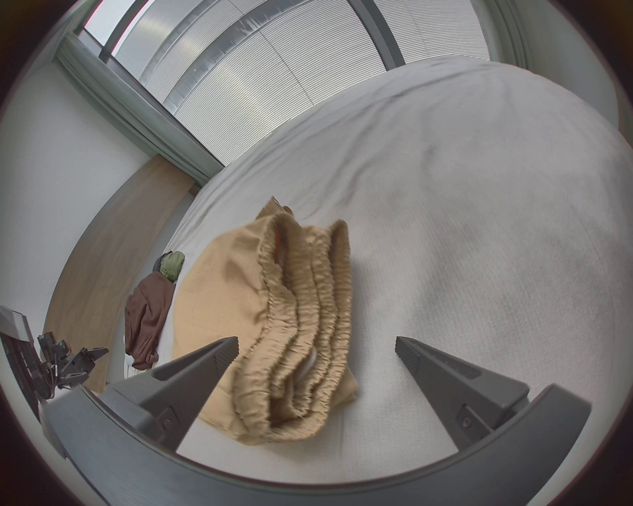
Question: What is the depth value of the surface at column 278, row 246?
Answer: 12.1 centimeters

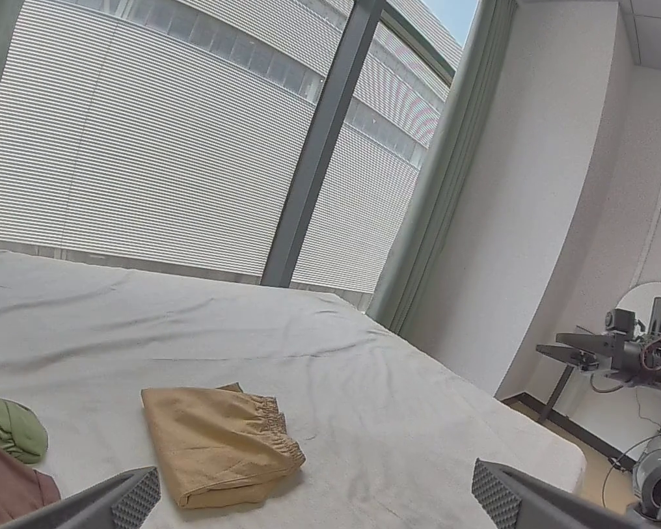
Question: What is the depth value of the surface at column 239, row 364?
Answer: 79.7 centimeters

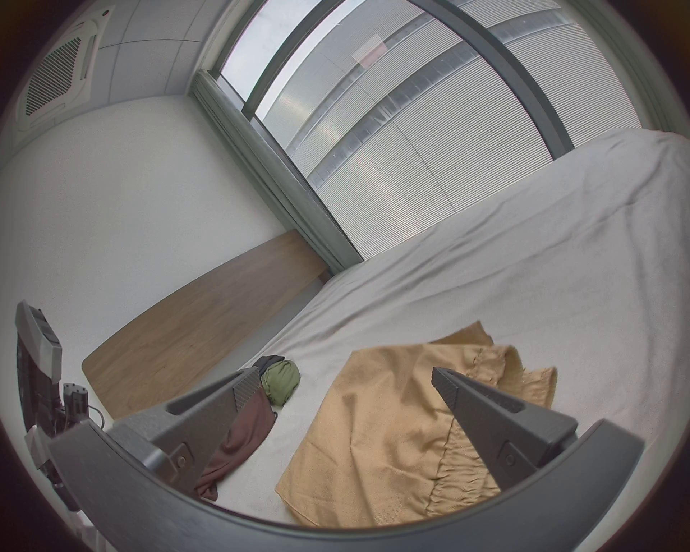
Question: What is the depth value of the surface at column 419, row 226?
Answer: 105.2 centimeters

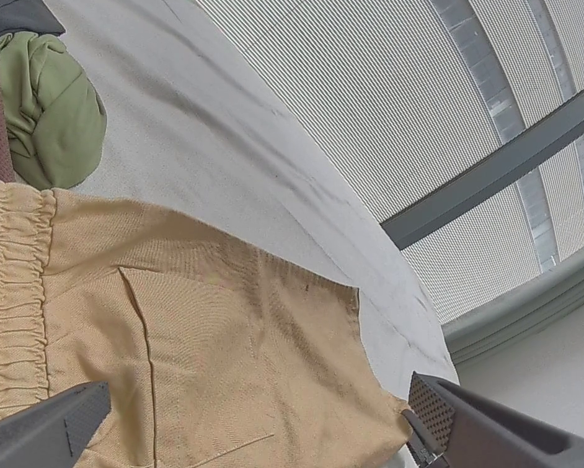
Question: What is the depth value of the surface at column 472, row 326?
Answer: 166.3 centimeters

